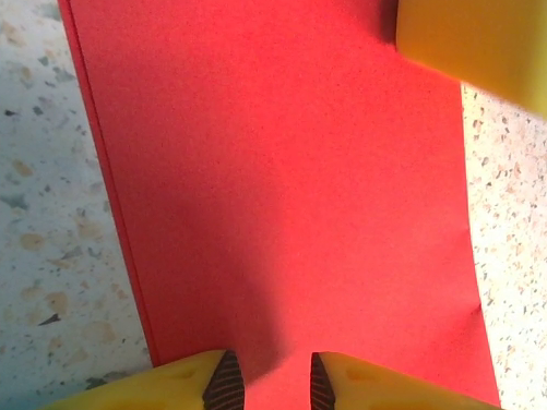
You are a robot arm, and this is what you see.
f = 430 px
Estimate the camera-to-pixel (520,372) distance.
6.7 inches
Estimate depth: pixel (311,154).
3.7 inches
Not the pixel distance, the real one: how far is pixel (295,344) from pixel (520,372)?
4.8 inches
